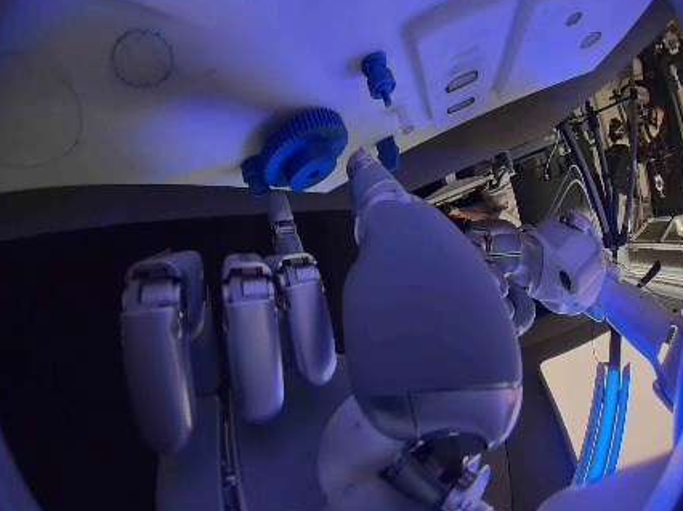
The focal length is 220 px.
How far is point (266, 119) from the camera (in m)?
0.112
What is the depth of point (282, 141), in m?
0.116
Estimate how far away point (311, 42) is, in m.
0.075
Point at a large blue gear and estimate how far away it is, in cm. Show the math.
Position in the image: (300, 152)
Opposite edges: (265, 177), (343, 124)
Apparent size = sqrt((343 - 265)^2 + (177 - 124)^2) = 94 px
Physical size ≈ 5.6 cm
Distance from the camera = focal length * physical size / apparent size = 220 * 5.6 / 94 = 13.1 cm
